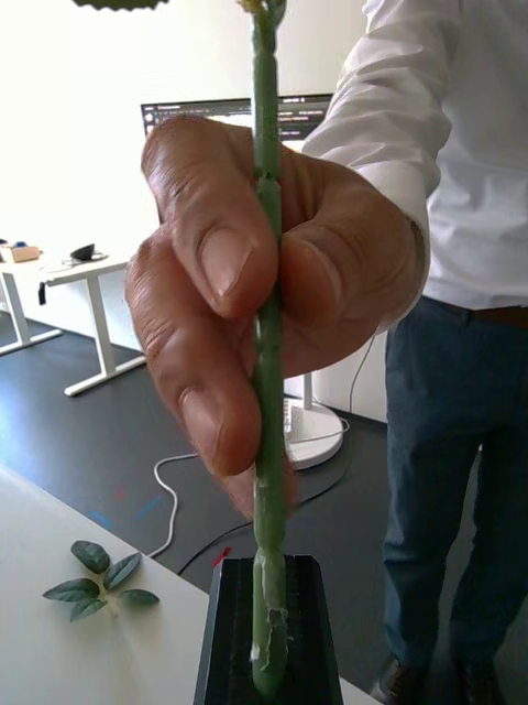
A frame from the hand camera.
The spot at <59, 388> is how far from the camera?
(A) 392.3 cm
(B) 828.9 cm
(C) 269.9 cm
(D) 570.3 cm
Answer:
(C)
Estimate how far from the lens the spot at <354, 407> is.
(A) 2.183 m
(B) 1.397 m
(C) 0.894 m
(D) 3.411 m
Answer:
(A)
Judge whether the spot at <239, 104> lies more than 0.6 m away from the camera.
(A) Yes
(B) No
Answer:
(A)
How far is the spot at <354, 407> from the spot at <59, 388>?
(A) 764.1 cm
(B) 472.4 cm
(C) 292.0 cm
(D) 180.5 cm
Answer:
(D)
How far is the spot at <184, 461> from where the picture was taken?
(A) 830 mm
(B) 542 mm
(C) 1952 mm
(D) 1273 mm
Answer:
(C)
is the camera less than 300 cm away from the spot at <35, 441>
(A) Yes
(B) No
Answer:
(A)
